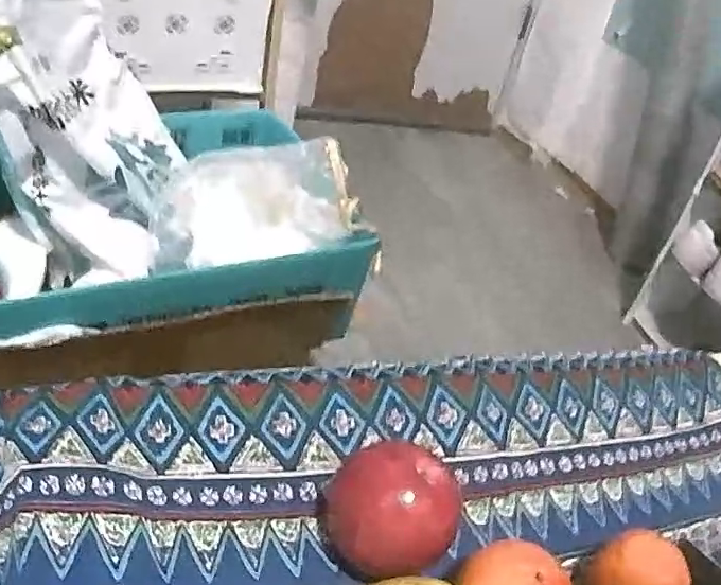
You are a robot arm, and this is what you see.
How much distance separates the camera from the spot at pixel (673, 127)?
~4.5 feet.
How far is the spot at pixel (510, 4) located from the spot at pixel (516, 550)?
~5.7 feet.
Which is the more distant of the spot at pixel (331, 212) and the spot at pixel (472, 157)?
The spot at pixel (472, 157).
